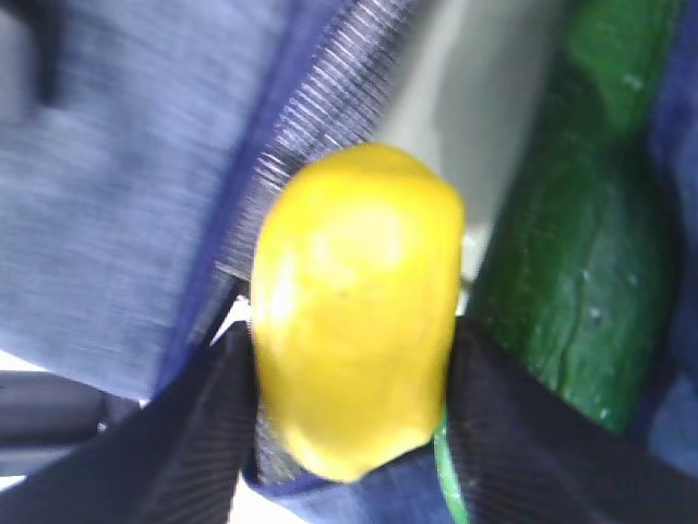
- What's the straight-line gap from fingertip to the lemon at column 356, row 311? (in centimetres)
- 2.1 centimetres
